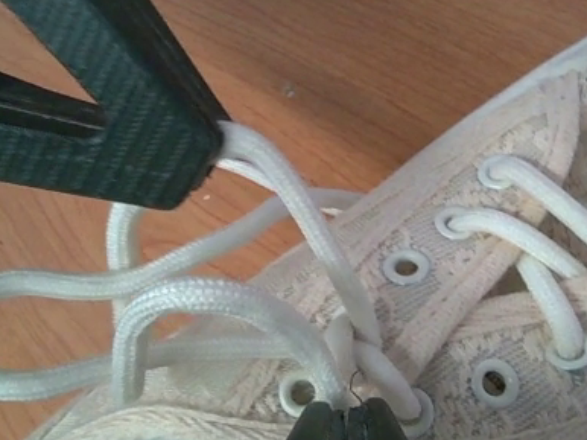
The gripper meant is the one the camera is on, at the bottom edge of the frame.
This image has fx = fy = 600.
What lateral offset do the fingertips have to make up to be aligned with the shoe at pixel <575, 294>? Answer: right 4.3 cm
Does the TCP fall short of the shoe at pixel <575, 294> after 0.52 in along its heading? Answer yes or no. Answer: yes
